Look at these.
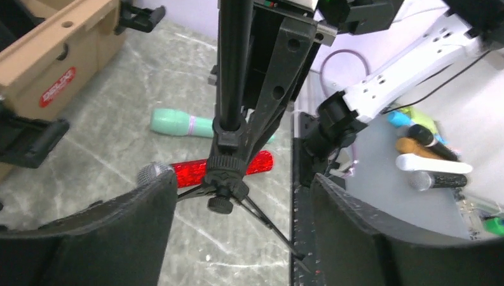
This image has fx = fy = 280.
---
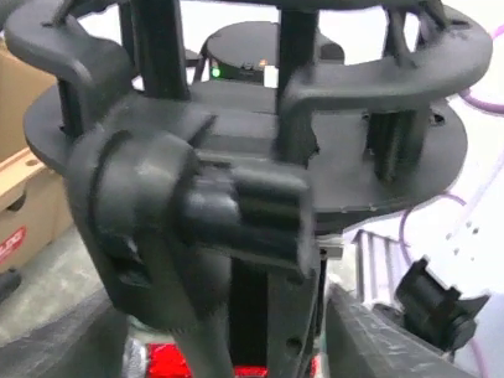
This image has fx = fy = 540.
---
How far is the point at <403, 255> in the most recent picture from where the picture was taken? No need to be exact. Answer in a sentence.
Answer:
The estimated depth of the point at <403, 255> in the most recent picture from the camera is 879 mm.
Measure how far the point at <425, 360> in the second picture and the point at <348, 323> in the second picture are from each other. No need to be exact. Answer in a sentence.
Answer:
The direct distance between the point at <425, 360> in the second picture and the point at <348, 323> in the second picture works out to 30 mm.
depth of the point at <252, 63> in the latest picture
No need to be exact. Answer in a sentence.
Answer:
Looking through the camera, the point at <252, 63> in the latest picture is about 255 mm away.
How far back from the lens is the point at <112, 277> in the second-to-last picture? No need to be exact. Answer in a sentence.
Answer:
The point at <112, 277> in the second-to-last picture is at a depth of 81 mm.
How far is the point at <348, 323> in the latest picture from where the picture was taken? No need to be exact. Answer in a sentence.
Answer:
From the look of it, the point at <348, 323> in the latest picture is 119 mm from the camera.
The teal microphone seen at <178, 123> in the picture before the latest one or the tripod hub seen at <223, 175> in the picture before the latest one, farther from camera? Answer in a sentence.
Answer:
Comparing the teal microphone seen at <178, 123> in the picture before the latest one with the tripod hub seen at <223, 175> in the picture before the latest one, the object at greater depth is the teal microphone.
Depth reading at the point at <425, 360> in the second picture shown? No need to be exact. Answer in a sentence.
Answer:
The point at <425, 360> in the second picture shown has a depth from the camera of 90 mm.
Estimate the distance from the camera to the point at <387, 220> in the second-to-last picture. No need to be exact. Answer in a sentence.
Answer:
The point at <387, 220> in the second-to-last picture has a depth from the camera of 85 mm.
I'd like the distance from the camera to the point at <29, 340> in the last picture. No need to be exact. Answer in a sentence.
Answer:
In camera coordinates, the point at <29, 340> in the last picture has a depth of 94 mm.
